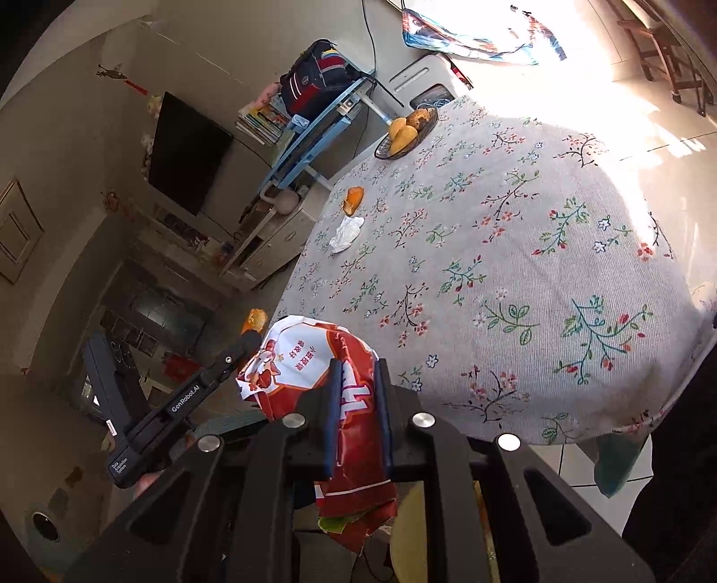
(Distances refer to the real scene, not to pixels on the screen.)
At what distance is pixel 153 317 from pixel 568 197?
16.387 ft

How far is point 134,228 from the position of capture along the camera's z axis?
279.7 centimetres

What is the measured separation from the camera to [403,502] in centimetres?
27.3

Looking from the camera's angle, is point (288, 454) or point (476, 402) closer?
point (288, 454)

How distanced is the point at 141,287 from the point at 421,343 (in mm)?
5007

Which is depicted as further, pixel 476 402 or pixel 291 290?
pixel 291 290

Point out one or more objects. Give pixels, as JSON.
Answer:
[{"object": "crinkly snack bag", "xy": [318, 379]}]

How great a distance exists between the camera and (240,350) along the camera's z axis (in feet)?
0.676

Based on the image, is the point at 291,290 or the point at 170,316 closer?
the point at 291,290

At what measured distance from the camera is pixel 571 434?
0.103 meters

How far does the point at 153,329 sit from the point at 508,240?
4.941 m

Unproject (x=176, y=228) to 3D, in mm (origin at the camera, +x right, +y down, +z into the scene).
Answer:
(-2205, -879, 2716)

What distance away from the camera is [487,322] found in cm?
14.8

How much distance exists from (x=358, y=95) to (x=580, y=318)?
1.208 m

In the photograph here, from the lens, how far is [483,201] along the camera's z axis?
8.07 inches

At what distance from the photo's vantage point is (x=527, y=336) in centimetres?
12.1

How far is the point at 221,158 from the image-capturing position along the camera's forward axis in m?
1.677

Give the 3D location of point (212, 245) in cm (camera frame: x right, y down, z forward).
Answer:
(-160.5, -60.5, 267.1)
